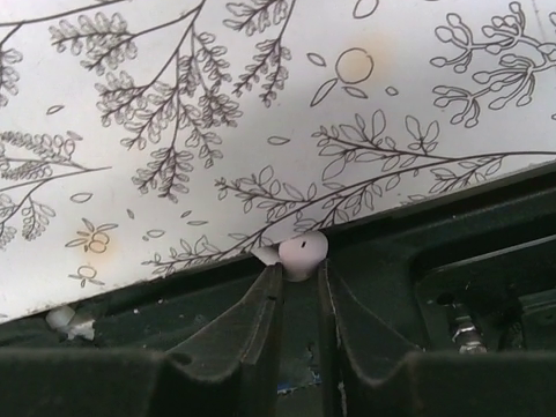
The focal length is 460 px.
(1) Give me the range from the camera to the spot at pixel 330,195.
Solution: about 5 inches
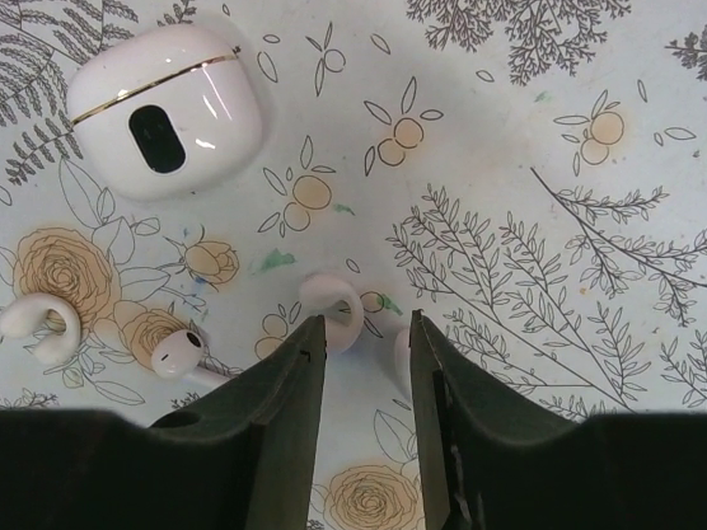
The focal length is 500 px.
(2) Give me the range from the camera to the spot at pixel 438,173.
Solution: about 6 inches
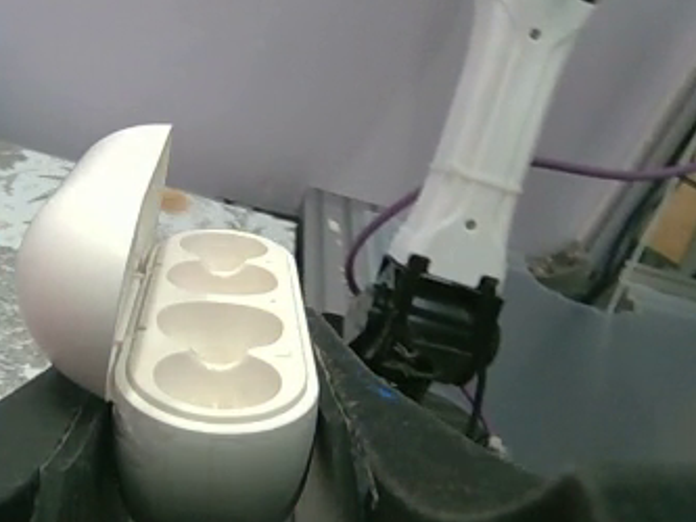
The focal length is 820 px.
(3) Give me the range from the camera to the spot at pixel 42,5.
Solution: about 27 inches
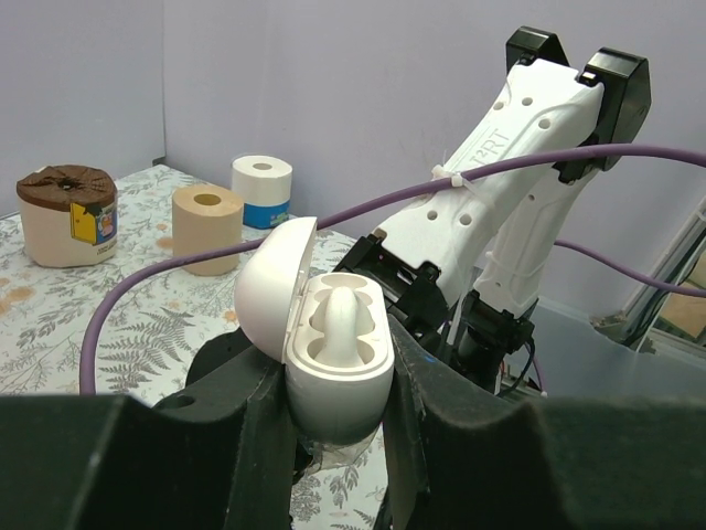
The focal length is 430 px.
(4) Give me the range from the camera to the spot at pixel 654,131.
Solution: about 26 inches
